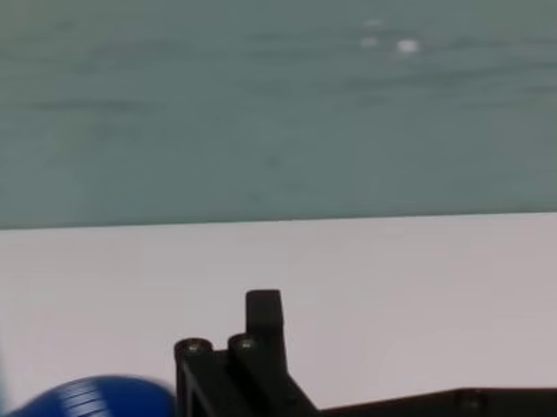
What's the z-distance of pixel <480, 67> from the camera? Report lengths in cm. Tell me briefly.
Answer: Roughly 57.9 centimetres from the viewpoint.
For this image, determine the depth of pixel <327, 113>. Report lengths in cm. Tell me briefly.
Answer: 60.7 centimetres or so.
From the camera, how far is pixel <96, 247>? Report lengths in cm. Tell me briefly.
Answer: Looks like 62.8 centimetres.
